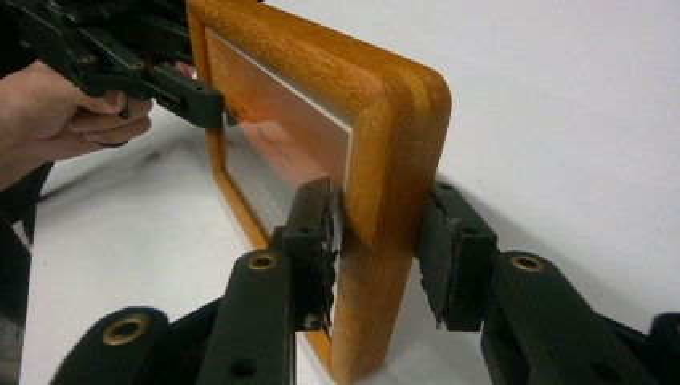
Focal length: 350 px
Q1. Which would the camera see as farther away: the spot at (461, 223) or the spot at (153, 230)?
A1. The spot at (153, 230)

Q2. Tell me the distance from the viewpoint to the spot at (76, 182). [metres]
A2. Around 0.321 metres

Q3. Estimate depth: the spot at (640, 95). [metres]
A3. Around 0.195 metres

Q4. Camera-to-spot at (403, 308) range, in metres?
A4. Around 0.157 metres

